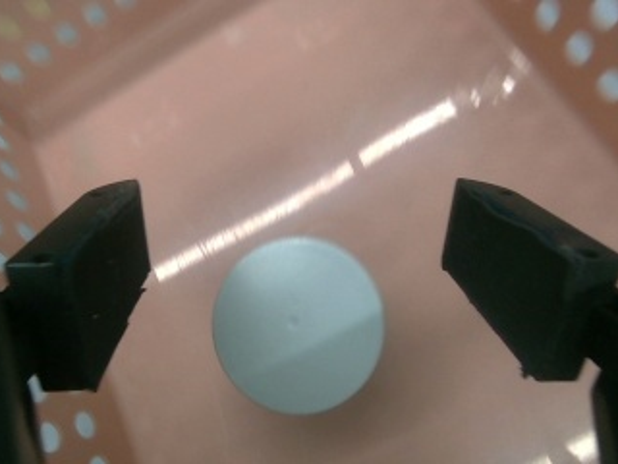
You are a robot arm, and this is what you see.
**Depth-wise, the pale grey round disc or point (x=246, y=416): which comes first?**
the pale grey round disc

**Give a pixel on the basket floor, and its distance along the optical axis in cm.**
(x=445, y=58), 16.2 cm

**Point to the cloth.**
I'd need a view that shows the cloth, and this one doesn't.

